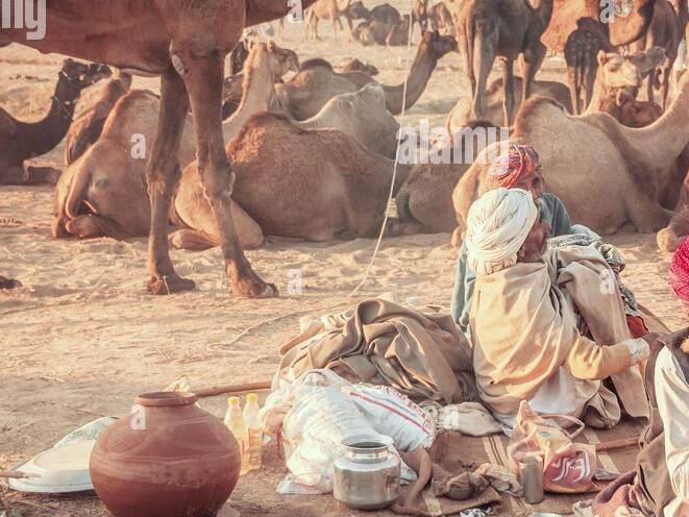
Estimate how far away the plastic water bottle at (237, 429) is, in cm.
578.1
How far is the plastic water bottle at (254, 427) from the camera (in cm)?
572.3
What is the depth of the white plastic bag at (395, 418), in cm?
559.8
